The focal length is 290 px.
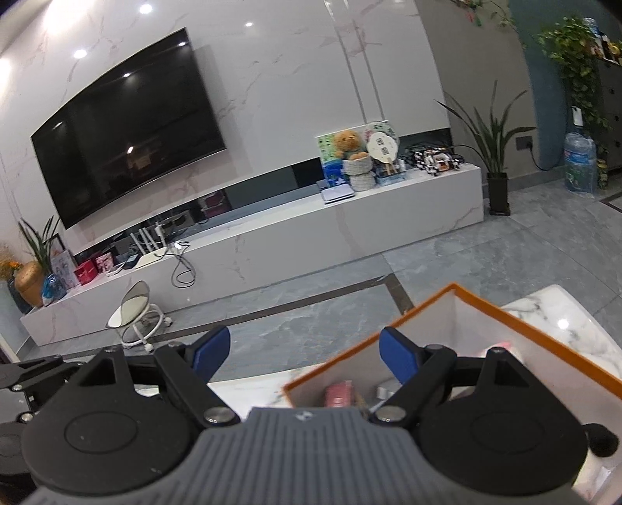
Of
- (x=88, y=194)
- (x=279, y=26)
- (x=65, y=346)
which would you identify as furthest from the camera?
(x=65, y=346)

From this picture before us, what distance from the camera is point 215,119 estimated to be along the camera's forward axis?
123.9 cm

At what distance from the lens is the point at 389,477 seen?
4.1 cm

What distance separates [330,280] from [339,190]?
1.474 ft

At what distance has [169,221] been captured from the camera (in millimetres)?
1539

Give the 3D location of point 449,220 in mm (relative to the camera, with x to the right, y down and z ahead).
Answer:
(739, -216, 1372)

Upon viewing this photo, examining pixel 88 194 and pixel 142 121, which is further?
pixel 88 194

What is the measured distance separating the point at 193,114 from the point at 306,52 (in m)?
0.649

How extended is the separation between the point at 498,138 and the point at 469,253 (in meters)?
0.787

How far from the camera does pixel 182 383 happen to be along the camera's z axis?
6.9 centimetres

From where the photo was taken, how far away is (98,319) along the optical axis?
155.2cm

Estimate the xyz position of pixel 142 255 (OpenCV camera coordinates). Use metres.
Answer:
(-0.968, -0.041, 1.542)

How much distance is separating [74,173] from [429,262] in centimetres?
199.6

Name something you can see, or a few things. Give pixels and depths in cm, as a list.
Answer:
- long white TV bench (350, 217): 134.8 cm
- small wheeled stool (136, 315): 124.7 cm
- orange-rimmed box (512, 333): 23.0 cm
- teddy bear (350, 145): 133.5 cm

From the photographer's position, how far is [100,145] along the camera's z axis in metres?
1.218

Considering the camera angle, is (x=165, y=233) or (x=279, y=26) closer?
(x=279, y=26)

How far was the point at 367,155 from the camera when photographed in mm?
1319

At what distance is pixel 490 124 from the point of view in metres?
1.385
